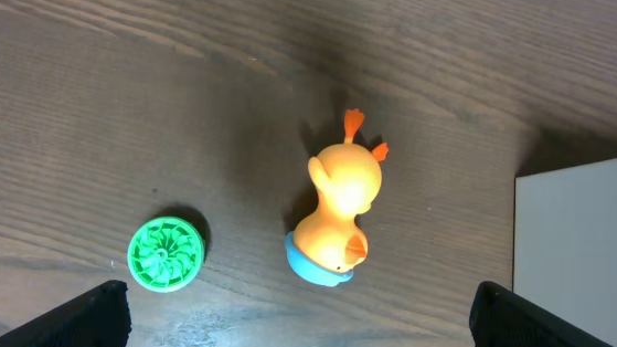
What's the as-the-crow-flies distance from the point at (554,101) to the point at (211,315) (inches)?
13.8 in
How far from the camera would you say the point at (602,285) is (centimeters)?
22.7 cm
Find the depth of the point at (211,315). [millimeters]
266 mm
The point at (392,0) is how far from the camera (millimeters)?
327 mm
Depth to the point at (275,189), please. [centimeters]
28.7 cm
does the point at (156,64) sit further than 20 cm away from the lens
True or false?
True
